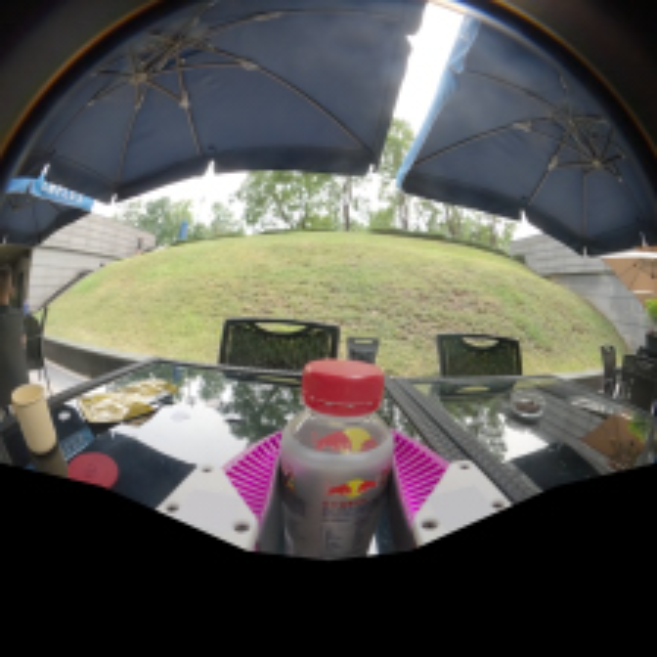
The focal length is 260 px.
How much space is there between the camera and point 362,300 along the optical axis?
366.3cm

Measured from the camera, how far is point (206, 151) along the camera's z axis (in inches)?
58.63

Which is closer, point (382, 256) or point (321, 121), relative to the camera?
point (321, 121)

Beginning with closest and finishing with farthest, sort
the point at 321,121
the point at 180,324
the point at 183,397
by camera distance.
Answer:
the point at 183,397
the point at 321,121
the point at 180,324

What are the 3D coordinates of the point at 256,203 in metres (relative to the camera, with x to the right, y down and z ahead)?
(-1.353, -2.322, 4.276)

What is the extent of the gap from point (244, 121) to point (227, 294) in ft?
8.937

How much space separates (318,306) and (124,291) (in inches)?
146.11

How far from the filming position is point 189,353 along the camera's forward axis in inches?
109.55

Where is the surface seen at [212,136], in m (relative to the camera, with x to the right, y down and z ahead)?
(-0.872, -1.435, 1.349)

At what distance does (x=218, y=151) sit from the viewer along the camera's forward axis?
151.0cm

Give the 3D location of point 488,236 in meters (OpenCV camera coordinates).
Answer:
(3.141, -1.810, 4.103)

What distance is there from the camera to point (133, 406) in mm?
345

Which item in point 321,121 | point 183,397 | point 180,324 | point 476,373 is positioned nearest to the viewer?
point 183,397

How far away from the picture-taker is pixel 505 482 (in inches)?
8.75

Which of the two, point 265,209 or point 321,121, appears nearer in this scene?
point 321,121

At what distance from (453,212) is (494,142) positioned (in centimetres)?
331.0

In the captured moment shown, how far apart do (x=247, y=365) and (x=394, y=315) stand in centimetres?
283.3

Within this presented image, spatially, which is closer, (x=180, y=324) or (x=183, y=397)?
(x=183, y=397)

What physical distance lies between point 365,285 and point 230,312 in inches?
79.81

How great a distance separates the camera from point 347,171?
156.3 cm

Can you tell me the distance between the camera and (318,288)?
377.8 centimetres

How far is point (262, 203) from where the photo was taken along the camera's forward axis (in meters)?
4.274

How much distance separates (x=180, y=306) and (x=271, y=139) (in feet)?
9.439
